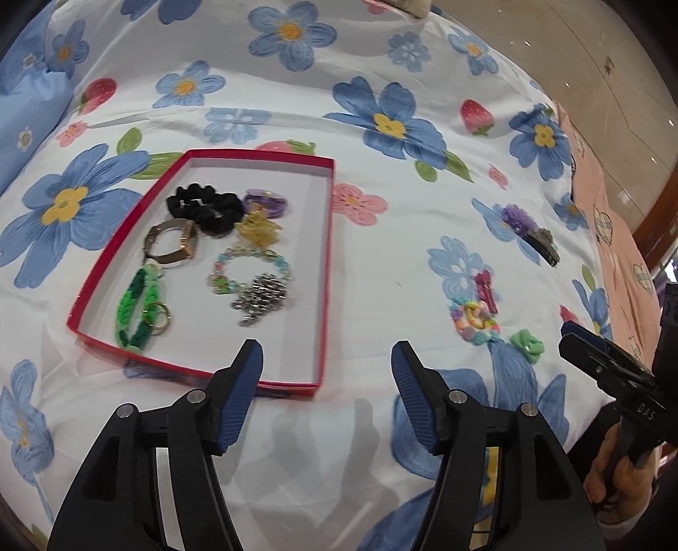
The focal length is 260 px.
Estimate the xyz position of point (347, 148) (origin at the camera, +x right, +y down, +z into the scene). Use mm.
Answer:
(34, -212, 388)

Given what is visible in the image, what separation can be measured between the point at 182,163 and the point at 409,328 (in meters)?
0.348

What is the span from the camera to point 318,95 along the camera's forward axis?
1.446ft

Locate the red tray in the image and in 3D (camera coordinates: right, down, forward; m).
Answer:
[326,271], at (0.000, -0.006, 0.212)

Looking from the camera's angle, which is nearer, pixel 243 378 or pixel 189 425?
pixel 189 425

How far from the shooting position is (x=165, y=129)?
327 millimetres

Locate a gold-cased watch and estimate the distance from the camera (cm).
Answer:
(172, 244), 22.6 cm

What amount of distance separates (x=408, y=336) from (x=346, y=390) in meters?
0.074

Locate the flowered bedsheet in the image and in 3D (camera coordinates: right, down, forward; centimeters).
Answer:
(382, 64), at (12.2, -47.7, 42.7)

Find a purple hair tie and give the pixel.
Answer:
[265, 201]

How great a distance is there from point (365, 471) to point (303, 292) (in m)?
0.148

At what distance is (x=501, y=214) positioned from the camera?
423 mm

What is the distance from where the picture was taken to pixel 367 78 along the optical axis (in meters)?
0.442

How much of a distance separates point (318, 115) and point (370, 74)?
0.175m

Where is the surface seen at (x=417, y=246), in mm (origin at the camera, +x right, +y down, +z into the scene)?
(105, -37, 290)

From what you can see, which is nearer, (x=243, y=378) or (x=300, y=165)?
(x=243, y=378)

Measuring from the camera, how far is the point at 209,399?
2.86 inches

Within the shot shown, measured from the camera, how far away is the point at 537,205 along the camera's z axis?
0.528 meters

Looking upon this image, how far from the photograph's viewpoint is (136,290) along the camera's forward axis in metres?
0.181

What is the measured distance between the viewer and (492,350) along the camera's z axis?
8.05 inches

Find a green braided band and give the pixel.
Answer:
(138, 307)

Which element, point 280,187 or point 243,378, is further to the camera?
point 280,187

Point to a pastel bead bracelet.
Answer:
(250,269)
